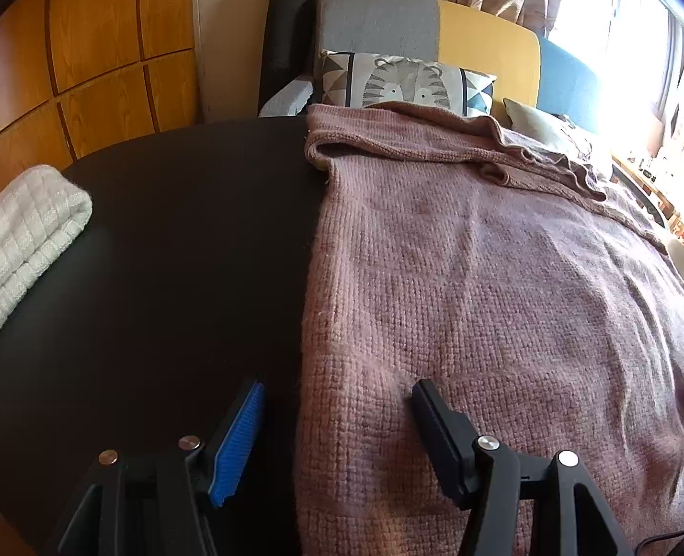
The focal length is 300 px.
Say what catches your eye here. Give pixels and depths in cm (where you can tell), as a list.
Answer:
- dark round table (176, 258): 19.1 cm
- pink knitted sweater (487, 282): 15.9 cm
- folded white knit (18, 249)
- tiger cushion (406, 86): 68.7 cm

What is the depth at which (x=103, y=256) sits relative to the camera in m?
0.20

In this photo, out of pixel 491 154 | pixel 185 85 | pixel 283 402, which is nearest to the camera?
pixel 283 402

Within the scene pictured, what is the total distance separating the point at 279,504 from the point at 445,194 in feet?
0.75

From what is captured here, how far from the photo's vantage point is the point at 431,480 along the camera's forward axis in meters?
0.09

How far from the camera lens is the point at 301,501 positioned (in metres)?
0.08

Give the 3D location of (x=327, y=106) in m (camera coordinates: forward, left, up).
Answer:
(0.340, 0.017, 0.224)

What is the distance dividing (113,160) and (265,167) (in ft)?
1.01

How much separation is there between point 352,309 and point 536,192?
24.1 centimetres

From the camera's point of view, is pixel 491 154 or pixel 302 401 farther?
pixel 491 154

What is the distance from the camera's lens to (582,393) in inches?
4.18

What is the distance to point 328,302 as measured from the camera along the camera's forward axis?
0.447ft

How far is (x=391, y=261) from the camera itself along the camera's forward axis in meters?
0.17

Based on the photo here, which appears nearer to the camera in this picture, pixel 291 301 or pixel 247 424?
pixel 247 424

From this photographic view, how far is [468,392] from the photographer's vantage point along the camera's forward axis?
0.11 metres

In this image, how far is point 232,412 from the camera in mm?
86

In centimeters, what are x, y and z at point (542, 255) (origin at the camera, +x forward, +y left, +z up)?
(17.7, -14.4, 2.0)

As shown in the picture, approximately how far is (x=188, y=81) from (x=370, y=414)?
4.277ft
